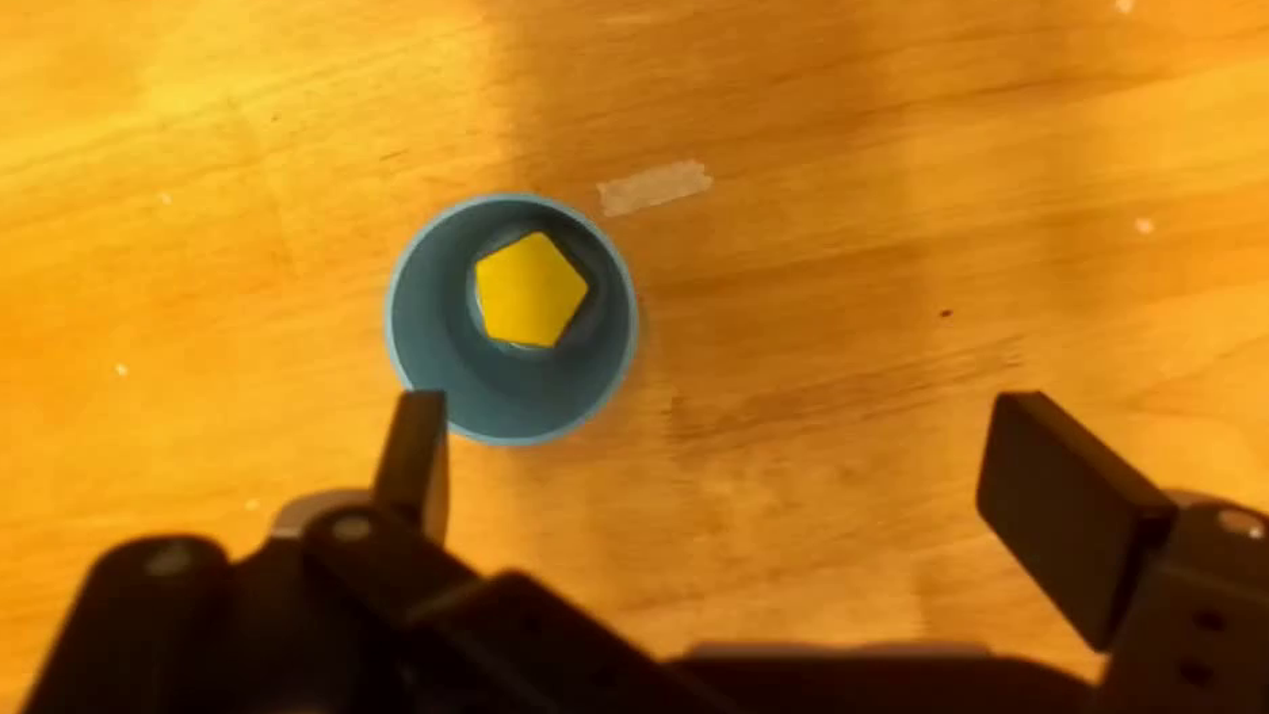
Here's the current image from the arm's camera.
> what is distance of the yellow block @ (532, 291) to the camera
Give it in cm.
The yellow block @ (532, 291) sits about 37.8 cm away.
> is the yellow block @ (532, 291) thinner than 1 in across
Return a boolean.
false
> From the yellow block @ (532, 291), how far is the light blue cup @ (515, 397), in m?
roughly 0.046 m
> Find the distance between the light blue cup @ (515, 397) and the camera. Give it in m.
Somewhere near 0.355 m.
